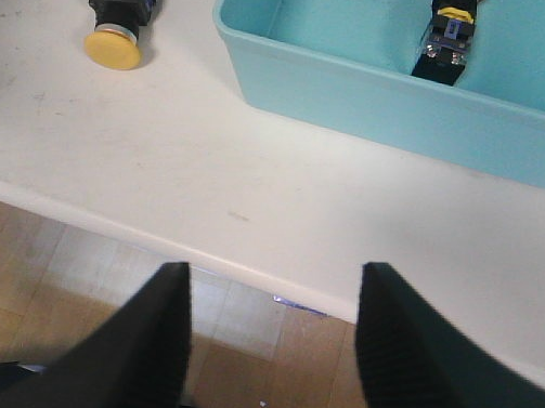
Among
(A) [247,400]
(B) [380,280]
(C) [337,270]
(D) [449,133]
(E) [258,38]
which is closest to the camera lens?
(B) [380,280]

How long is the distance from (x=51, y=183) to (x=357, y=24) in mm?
245

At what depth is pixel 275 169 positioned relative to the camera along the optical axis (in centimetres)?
36.4

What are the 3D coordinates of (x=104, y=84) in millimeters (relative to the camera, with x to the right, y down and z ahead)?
(-121, -86, 382)

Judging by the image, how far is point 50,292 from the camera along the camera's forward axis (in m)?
1.084

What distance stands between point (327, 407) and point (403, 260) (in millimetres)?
824

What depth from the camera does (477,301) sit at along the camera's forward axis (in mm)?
339

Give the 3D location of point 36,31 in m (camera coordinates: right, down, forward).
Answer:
(-0.176, -0.128, 0.394)

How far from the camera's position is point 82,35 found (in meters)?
0.394

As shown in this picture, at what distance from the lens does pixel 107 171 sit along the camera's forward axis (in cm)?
36.5

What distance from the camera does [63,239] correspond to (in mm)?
1111

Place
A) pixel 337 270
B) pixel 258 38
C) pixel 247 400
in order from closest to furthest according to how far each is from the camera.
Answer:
pixel 258 38, pixel 337 270, pixel 247 400

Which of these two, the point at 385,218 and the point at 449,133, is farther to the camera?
the point at 385,218

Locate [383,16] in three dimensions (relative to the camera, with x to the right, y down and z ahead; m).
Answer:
(0.083, -0.140, 0.392)

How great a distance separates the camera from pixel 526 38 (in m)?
0.384

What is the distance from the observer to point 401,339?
0.087 meters

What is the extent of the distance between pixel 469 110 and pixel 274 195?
0.137 metres

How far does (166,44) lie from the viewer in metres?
0.392

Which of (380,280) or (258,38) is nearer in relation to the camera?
(380,280)

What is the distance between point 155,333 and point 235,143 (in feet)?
0.956

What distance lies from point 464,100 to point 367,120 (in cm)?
7.6

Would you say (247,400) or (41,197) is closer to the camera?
(41,197)

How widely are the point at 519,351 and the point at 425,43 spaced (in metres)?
0.202
